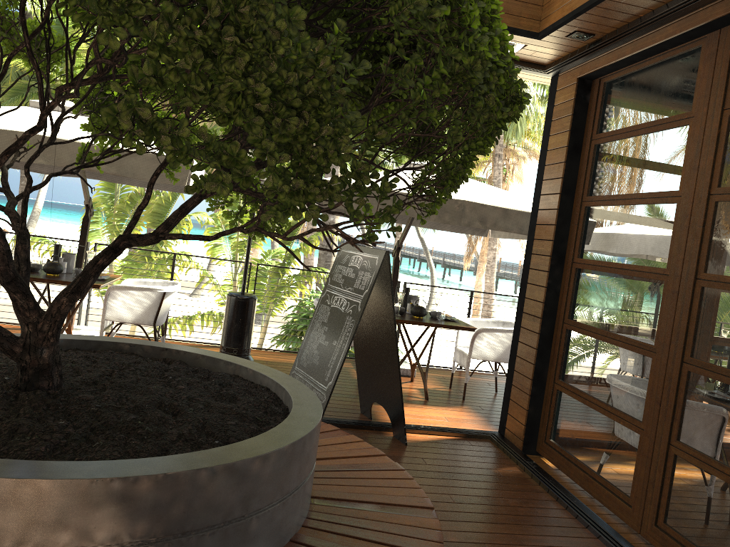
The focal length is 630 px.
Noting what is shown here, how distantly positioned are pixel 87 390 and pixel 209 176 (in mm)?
1209

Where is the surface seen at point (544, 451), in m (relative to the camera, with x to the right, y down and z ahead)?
(1.32, 1.41, 4.67)

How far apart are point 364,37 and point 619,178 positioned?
273cm

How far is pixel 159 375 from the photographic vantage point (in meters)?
2.42

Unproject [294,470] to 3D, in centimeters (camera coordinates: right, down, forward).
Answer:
(-21, 62, 187)

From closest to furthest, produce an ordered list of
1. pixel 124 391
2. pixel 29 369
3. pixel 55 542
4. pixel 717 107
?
pixel 55 542 → pixel 29 369 → pixel 124 391 → pixel 717 107

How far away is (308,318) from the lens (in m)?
12.3

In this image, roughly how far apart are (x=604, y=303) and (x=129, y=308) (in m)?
3.93

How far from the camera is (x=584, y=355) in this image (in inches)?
171

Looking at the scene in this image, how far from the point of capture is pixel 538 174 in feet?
16.6

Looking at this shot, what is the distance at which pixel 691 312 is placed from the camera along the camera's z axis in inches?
133

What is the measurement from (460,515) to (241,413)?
192 cm

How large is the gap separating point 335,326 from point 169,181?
167cm

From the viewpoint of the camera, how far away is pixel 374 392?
4.96 meters

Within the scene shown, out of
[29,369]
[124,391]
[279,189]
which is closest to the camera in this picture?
[279,189]

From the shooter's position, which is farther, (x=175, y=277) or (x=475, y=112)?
(x=175, y=277)

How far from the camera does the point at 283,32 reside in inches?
39.4

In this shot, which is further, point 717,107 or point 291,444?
point 717,107

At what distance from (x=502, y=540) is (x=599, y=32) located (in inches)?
123

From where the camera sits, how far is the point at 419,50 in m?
1.57

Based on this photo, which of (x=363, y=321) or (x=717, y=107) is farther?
(x=363, y=321)

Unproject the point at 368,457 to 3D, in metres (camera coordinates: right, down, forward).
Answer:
(0.01, 0.85, 2.74)

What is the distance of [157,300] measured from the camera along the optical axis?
5624mm
